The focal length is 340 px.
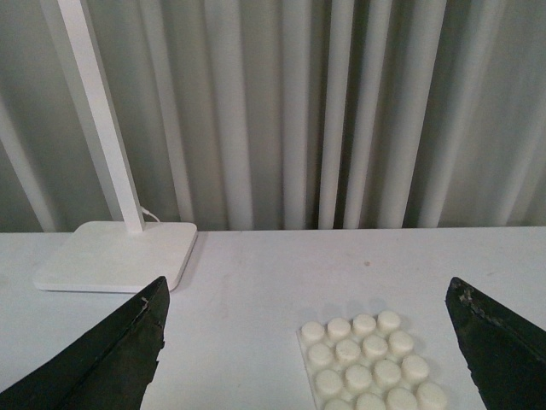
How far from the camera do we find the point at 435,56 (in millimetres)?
468

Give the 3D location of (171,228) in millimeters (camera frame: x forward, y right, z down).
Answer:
(581, -173, 33)

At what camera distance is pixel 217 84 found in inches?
20.43

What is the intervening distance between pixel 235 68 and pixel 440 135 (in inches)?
13.34

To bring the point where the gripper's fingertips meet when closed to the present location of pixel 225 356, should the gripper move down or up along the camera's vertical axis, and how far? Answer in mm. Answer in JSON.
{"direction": "down", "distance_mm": 145}

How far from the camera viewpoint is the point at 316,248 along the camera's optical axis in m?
0.564

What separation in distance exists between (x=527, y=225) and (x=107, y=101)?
0.771 metres

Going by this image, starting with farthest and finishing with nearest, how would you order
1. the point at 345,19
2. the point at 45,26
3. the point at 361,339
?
the point at 45,26 → the point at 345,19 → the point at 361,339

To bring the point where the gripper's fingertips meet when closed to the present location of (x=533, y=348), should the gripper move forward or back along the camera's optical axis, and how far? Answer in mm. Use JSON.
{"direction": "back", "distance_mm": 30}

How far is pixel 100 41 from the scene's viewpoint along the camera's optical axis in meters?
0.510

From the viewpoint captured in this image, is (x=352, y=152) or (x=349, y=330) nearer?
(x=349, y=330)

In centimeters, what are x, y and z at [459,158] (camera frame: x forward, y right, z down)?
(58.9, 32.5, -8.9)

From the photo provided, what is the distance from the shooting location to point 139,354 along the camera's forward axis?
0.082m

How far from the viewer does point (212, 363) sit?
0.377 m

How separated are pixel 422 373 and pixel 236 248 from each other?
0.323 meters

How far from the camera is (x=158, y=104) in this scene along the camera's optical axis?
55.1 centimetres

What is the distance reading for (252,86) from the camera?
0.534 m

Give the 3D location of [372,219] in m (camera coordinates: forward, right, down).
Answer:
(0.648, 0.189, 0.019)

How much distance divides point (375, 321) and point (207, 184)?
372 millimetres

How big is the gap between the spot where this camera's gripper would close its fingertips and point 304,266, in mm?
432

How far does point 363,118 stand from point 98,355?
52.4 cm

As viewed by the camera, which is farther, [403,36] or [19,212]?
[19,212]

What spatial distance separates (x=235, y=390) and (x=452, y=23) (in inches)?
21.85

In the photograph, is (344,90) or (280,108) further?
(280,108)

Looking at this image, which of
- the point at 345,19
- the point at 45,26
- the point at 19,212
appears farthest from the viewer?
the point at 19,212

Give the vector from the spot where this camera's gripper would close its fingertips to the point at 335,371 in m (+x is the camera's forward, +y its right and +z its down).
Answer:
(0.266, 0.060, 0.153)

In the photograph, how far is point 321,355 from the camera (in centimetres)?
37.9
